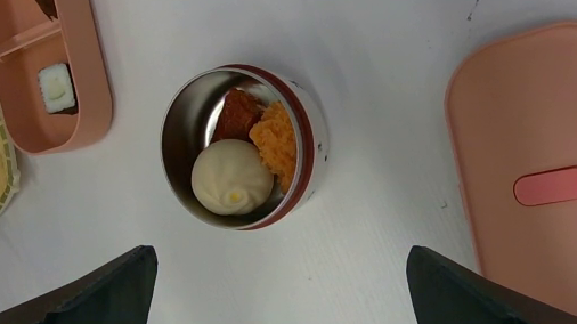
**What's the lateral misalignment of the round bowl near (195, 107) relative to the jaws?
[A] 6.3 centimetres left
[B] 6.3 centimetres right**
A

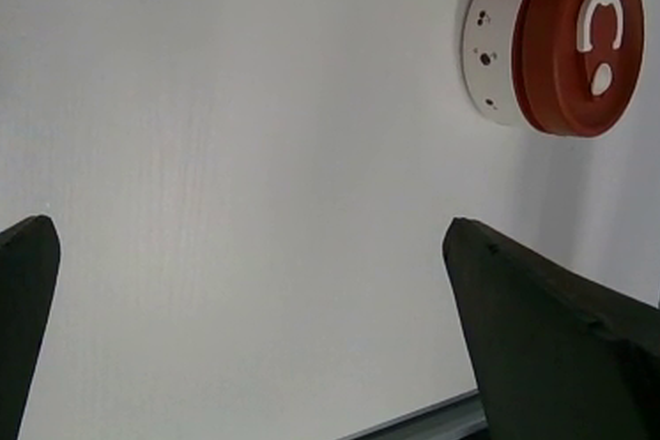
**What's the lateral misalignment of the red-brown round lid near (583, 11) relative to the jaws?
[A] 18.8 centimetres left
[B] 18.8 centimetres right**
B

